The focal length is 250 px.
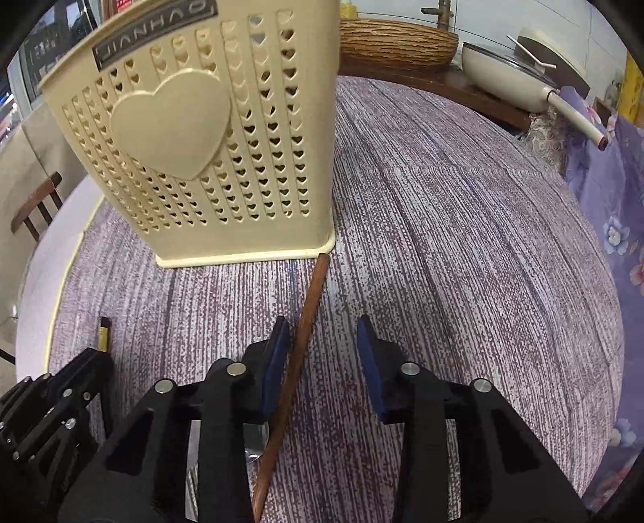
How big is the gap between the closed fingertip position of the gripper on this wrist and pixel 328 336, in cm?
0.6

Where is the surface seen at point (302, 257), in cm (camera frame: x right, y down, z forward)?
(-1.3, -0.1, 15.2)

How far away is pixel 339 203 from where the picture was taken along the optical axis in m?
0.182

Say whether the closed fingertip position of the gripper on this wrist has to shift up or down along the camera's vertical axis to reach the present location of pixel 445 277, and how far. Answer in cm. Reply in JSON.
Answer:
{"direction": "up", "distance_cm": 2.5}

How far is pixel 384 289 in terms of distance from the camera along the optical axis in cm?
14.1

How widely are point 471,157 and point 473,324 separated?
0.652 ft

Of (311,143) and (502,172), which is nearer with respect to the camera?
(311,143)

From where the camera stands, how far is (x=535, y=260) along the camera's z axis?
14.4cm

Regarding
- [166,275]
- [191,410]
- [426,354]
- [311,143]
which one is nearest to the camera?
[191,410]

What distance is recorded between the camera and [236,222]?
0.415 feet

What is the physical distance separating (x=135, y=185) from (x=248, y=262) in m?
0.085

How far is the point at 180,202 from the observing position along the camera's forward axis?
110 millimetres

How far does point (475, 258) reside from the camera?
0.492ft

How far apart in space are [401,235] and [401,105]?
0.265 metres

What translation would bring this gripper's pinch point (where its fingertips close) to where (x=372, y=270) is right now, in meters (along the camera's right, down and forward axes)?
(0.029, -0.030, 0.019)

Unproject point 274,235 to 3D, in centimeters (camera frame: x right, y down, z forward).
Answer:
(-2.7, -1.4, 13.8)

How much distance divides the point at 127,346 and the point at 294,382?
0.380ft

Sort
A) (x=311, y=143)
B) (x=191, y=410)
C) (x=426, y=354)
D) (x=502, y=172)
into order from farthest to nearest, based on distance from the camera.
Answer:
(x=502, y=172) → (x=426, y=354) → (x=311, y=143) → (x=191, y=410)

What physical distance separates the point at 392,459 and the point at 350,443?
2.3cm

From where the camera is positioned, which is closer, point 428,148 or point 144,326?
point 144,326

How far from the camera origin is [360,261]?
15.1 centimetres

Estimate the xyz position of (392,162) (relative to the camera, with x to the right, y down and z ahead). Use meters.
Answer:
(0.065, -0.091, 0.212)

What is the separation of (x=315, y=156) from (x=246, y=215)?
0.048 metres

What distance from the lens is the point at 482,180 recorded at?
7.87 inches

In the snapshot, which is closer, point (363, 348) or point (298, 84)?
point (298, 84)

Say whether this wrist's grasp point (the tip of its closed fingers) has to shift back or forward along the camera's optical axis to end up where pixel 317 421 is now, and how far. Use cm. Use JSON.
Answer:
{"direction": "back", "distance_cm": 2.9}

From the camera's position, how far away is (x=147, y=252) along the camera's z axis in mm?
162
